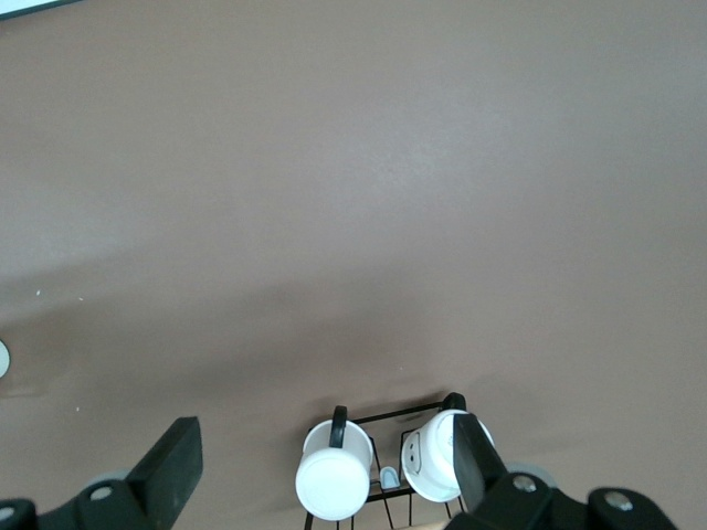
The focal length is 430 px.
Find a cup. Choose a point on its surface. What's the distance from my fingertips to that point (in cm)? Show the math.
Where the fingertips would meet: at (328, 422), depth ≈ 16.4 cm
Cup: at (333, 483), depth ≈ 49.8 cm
Forward = object depth - fingertip depth = 49.8 - 16.4 = 33.4 cm
Right of the fingertips ≈ -1.6 cm
Down from the fingertips ≈ 19.4 cm
Total distance = √(forward² + right² + down²) = √(33.4² + (-1.6)² + 19.4²) = 38.7 cm
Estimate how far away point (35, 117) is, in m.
0.594
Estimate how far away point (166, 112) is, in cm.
59.1
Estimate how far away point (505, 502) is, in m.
0.097
